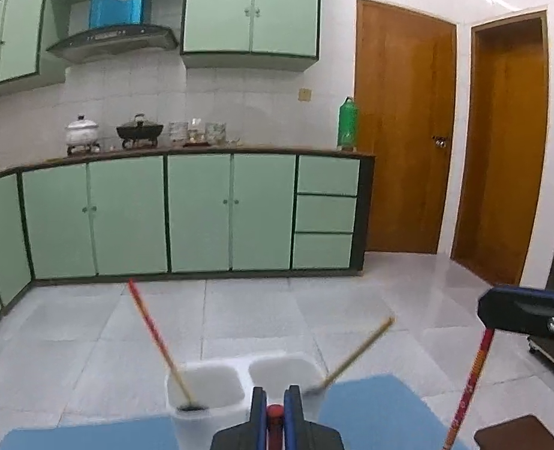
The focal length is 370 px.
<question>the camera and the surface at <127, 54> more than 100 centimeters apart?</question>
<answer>Yes.</answer>
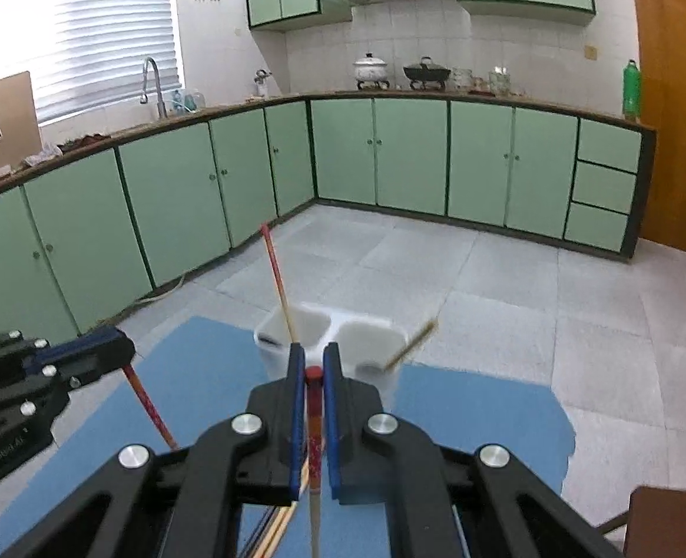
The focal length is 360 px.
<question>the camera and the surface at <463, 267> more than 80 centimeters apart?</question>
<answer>Yes.</answer>
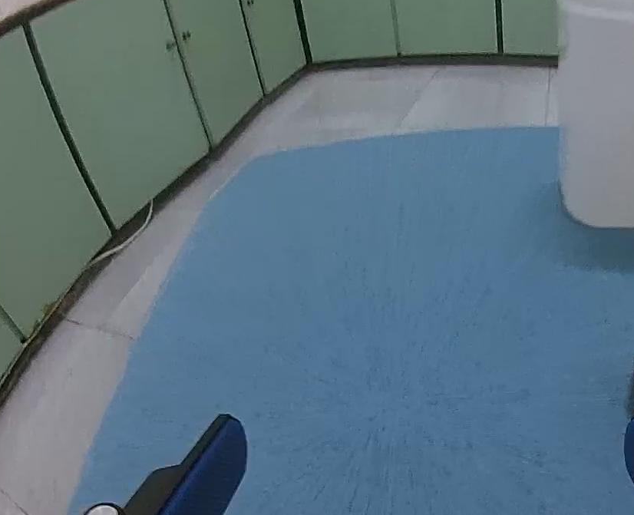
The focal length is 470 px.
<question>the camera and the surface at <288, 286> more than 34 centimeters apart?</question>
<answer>No.</answer>
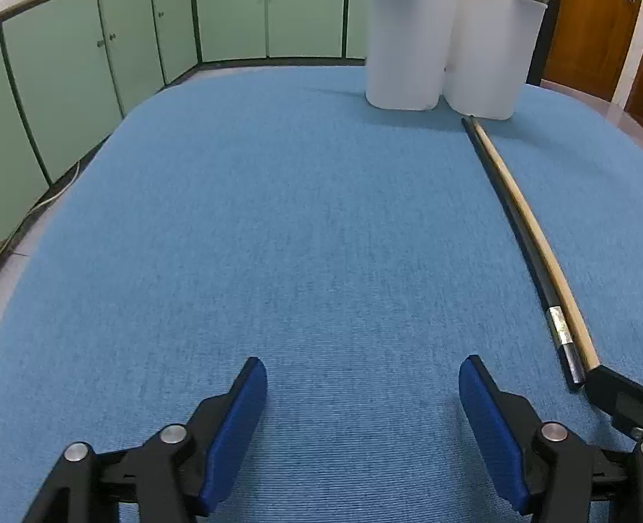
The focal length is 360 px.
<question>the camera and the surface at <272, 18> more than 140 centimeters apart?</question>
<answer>Yes.</answer>
